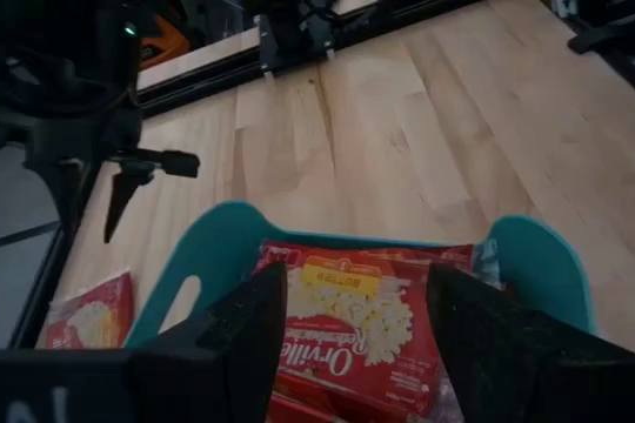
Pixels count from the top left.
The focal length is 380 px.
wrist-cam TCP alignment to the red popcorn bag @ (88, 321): left: 27.8 cm, down: 20.0 cm
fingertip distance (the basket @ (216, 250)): 24.2 cm
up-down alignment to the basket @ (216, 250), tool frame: down: 8.5 cm
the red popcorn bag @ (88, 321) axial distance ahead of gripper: 25.7 cm
